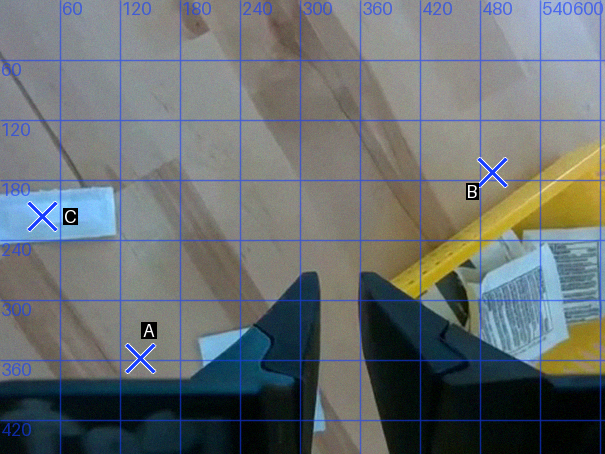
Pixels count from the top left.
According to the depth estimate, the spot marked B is 21.0 cm from the camera.
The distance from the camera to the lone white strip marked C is 18.5 cm.
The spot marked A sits 19.2 cm from the camera.
